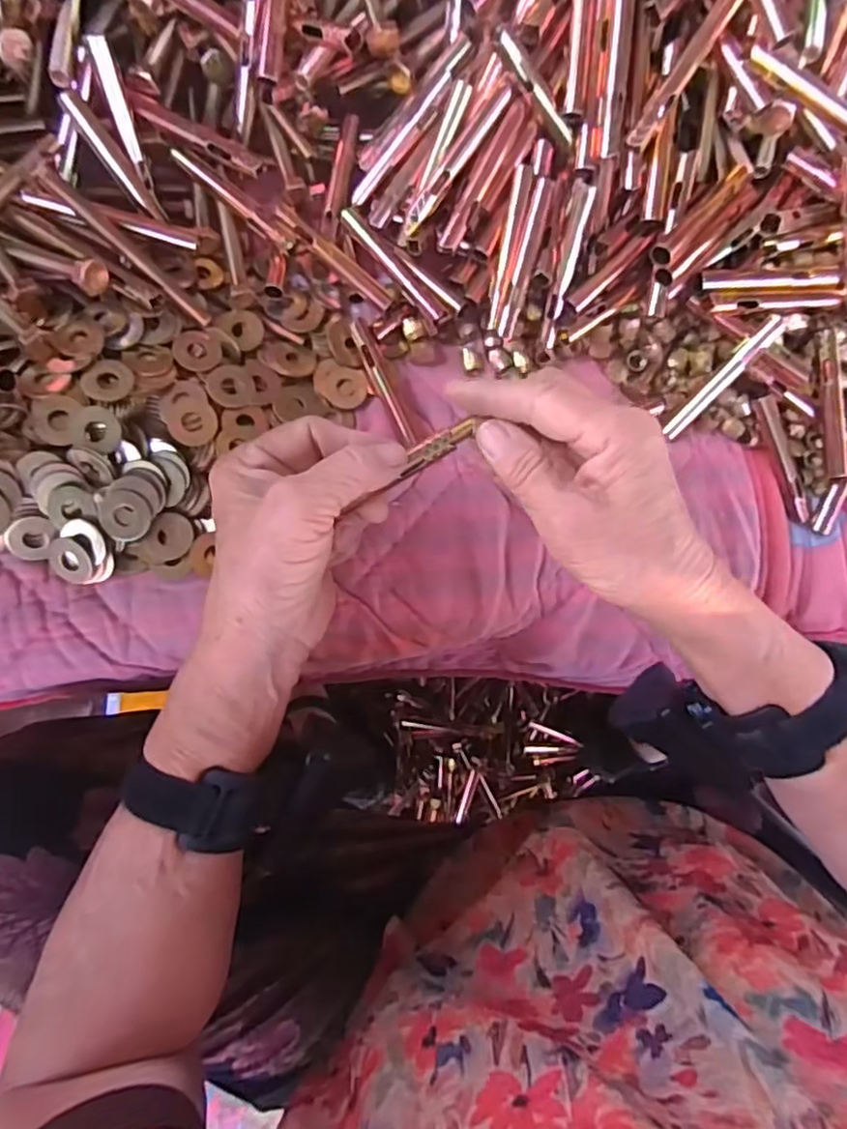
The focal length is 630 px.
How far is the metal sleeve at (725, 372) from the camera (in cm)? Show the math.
Opposite edges: (663, 434), (784, 318)
Physical size ≈ 9.6 cm
Size in the image = √((784 - 663)² + (434 - 318)²) = 168 px
Distance from the camera = focal length · physical size / size in the image = 630 · 9.6 / 168 = 36.0 cm
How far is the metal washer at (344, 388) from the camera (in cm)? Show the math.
Opposite edges: (313, 376), (368, 396)
Physical size ≈ 3.4 cm
Size in the image = √((368 - 313)² + (396 - 376)²) = 59 px
Distance from the camera = focal length · physical size / size in the image = 630 · 3.4 / 59 = 36.3 cm
